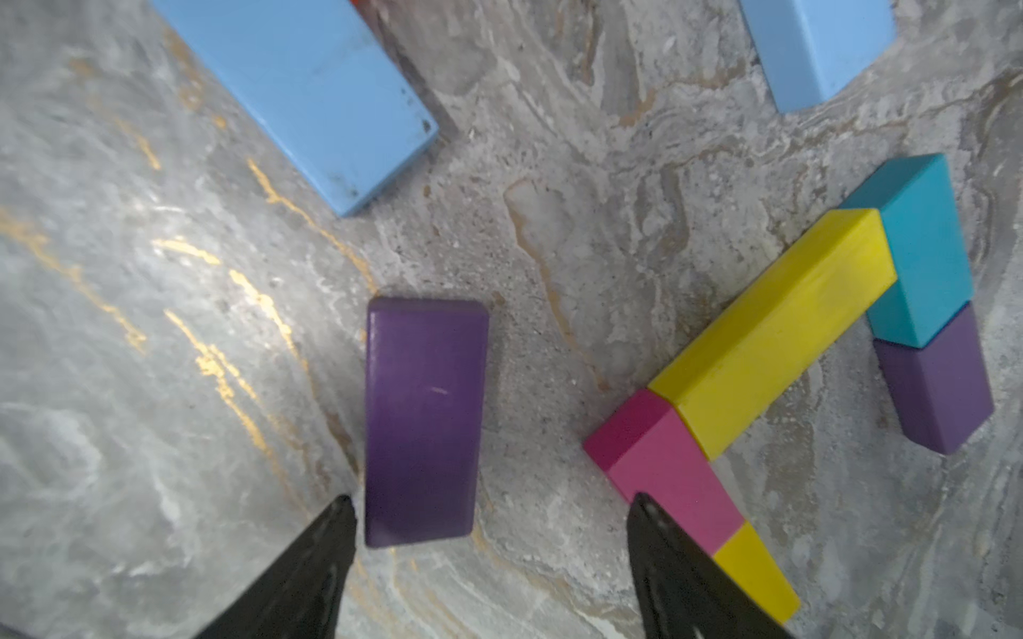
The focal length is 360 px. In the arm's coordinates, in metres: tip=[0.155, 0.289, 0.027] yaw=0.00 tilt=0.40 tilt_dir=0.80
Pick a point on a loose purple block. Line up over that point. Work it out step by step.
Loose purple block: at (424, 422)
Spot straight below the gripper: (482, 472)
Error right in the picture ~ -0.018 m
Error up in the picture ~ 0.024 m
Picture right, in the arm's axes = (cos(yaw), sin(yaw)) = (cos(0.00), sin(0.00)) = (1.000, 0.000)
Picture up, in the arm's axes = (-sin(yaw), cos(yaw)) = (0.000, 1.000)
Move = error right * picture right + error up * picture up = -0.018 * (1.000, 0.000) + 0.024 * (0.000, 1.000) = (-0.018, 0.024) m
Target = tip + move = (0.155, 0.289) + (-0.018, 0.024) = (0.137, 0.313) m
Length of the move = sqrt((-0.018)**2 + 0.024**2) = 0.030 m
Already lined up (within 0.02 m)? 0.030 >= 0.02, so no
